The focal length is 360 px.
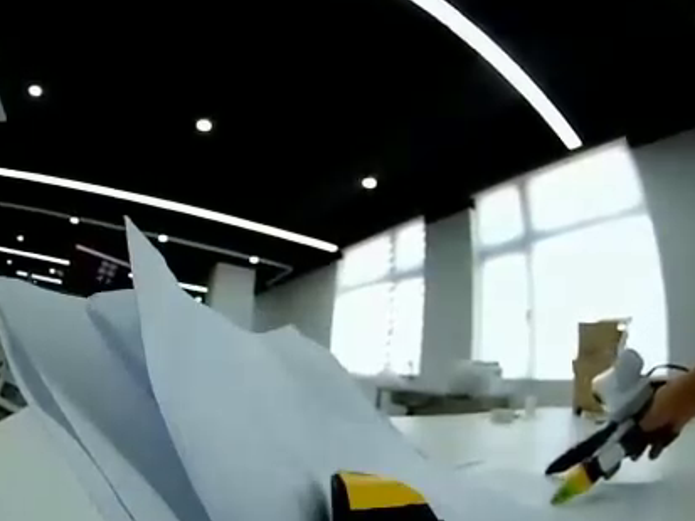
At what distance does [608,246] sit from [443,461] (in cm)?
250.2

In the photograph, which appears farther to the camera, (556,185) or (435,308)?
(435,308)

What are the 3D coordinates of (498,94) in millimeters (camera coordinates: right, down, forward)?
(1300, -1428, 2587)

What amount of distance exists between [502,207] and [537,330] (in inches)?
47.42

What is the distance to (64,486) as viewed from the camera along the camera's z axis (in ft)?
0.599

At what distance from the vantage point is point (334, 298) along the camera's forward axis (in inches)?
203.50

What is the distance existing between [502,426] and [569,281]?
189.9cm

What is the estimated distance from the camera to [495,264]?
9.964 feet

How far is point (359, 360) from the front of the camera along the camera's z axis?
4.290 meters

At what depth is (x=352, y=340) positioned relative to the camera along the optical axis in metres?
4.535

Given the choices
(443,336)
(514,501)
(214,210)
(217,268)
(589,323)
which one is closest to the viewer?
(514,501)

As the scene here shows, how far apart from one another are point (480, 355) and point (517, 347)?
0.377m

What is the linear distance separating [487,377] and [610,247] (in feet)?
4.563

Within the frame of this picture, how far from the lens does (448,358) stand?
10.296 ft

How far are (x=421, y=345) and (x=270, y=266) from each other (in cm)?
367.8

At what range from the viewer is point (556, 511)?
25.2cm

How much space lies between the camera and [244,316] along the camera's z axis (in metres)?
5.883

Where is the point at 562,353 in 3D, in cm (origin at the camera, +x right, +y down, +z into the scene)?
(165.4, 63.8, 226.5)

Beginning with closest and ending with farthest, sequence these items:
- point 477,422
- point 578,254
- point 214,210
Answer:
1. point 477,422
2. point 578,254
3. point 214,210

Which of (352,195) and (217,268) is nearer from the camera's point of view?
(352,195)

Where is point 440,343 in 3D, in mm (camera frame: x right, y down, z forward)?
(905, 780, 3281)

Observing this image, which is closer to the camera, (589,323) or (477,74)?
(589,323)

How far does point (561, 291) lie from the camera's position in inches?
95.49
